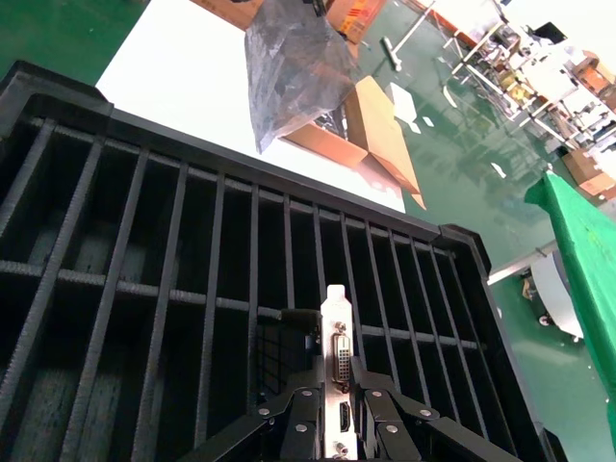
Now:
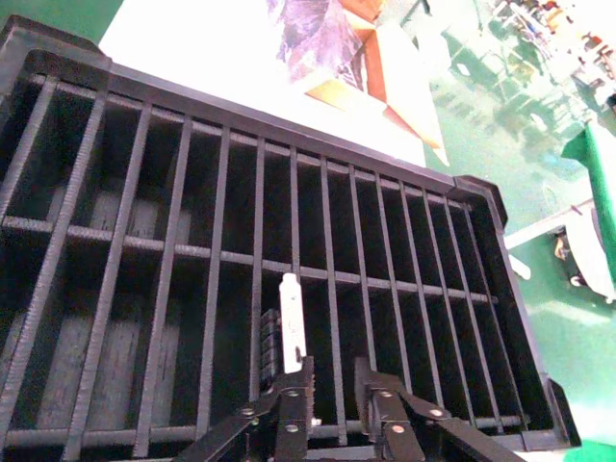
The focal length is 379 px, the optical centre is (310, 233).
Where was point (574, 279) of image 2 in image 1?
[542, 319]
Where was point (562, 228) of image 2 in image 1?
[528, 269]
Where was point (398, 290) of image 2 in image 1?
[392, 337]
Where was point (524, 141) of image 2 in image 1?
[485, 187]
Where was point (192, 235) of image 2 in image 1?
[182, 280]
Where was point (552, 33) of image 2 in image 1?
[504, 91]
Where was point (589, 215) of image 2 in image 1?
[551, 256]
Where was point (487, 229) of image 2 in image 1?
[472, 276]
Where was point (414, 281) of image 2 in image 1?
[406, 328]
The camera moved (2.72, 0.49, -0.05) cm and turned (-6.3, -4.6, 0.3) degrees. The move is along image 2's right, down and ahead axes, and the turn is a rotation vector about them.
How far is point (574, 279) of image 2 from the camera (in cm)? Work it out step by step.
In image 1: (542, 319)
Lens distortion: small
With the camera's turn undone = (542, 319) rotated by (6.3, 4.6, -0.3) degrees = (581, 278)
Disparity in x = 581 - 574 = 7 px, too small to triangulate
Depth: about 208.9 cm
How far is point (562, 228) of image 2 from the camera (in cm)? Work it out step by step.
In image 1: (528, 269)
Lens distortion: small
With the camera's turn undone = (528, 269) rotated by (6.3, 4.6, -0.3) degrees = (570, 227)
Disparity in x = 570 - 562 = 8 px, too small to triangulate
Depth: about 223.3 cm
